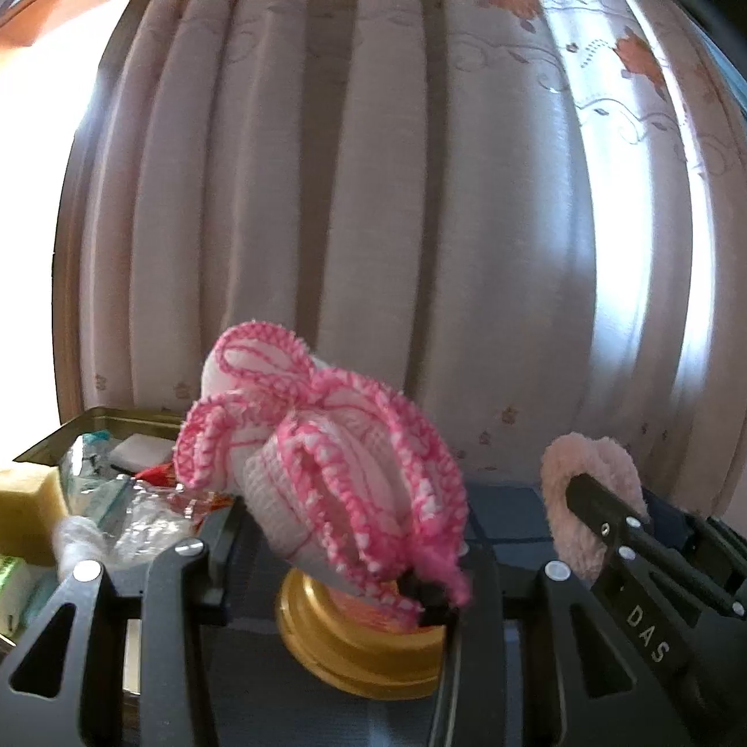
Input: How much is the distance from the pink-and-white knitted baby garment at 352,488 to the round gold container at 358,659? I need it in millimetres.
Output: 105 mm.
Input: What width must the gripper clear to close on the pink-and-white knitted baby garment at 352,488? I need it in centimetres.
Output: 5.0 cm.
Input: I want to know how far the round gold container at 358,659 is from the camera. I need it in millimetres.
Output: 118 mm.
